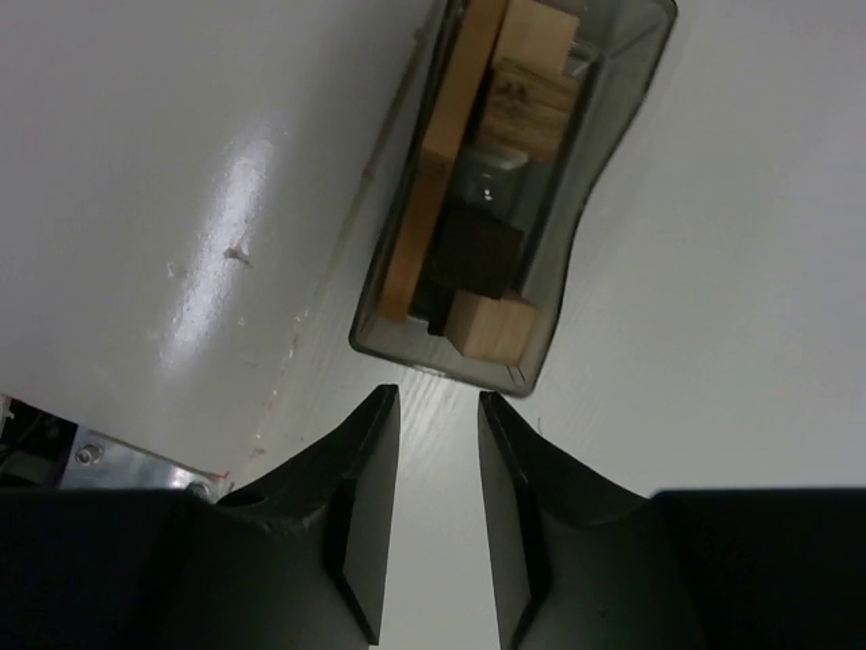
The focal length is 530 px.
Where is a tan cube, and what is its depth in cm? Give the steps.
Pixel: (490, 329)
Endpoints: (448, 316), (532, 335)
Size in pixels = √((532 - 448)² + (335 - 316)²) = 86 px
Physical size ≈ 4.1 cm
Distance = focal length × physical size / size in pixels = 530 × 4.1 / 86 = 25.3 cm
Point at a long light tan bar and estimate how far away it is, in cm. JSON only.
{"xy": [436, 163], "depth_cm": 21.8}
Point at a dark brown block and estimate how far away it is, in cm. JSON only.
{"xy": [474, 252], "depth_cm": 21.0}
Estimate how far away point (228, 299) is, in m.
0.269
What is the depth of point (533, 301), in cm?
25.8
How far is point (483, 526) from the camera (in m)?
0.312
